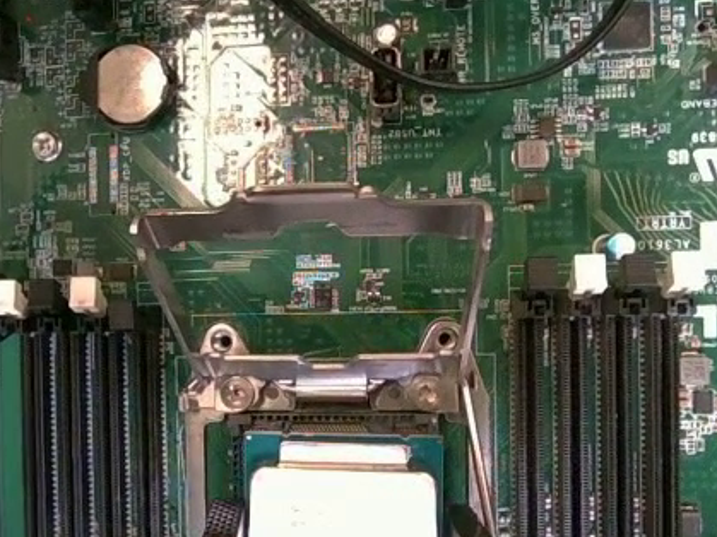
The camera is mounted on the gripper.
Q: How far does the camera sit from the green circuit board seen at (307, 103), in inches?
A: 6.8
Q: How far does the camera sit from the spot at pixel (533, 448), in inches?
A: 6.5
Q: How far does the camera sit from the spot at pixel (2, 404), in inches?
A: 6.7
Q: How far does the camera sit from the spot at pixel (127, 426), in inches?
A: 6.6
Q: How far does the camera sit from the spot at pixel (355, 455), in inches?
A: 6.0
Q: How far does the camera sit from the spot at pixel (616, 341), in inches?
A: 6.5
